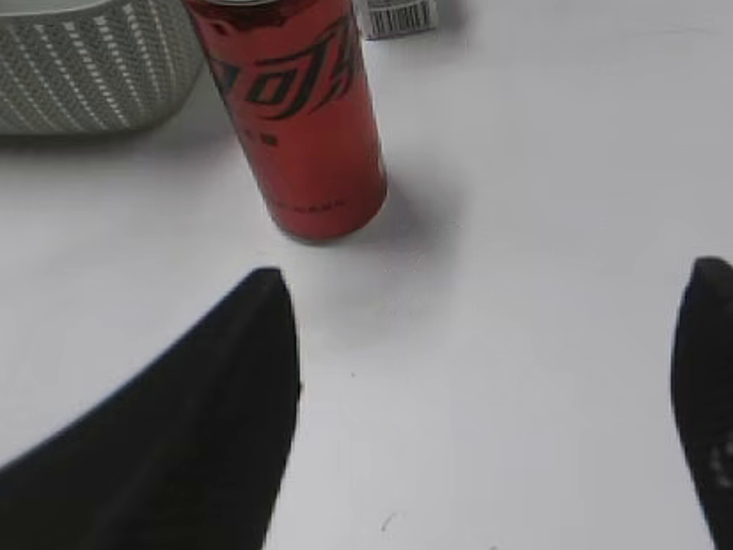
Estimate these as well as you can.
> If the photo were mistakenly rotated 180 degrees and then flipped left-to-right, which side of centre would the basket at 68,45 be on, left or right?
left
> Answer true or false: in the wrist camera view, the gripper is to the right of the cola.
true
> If the basket at 68,45 gets towed away from the middle of the image, which side goes first, left or right?
left
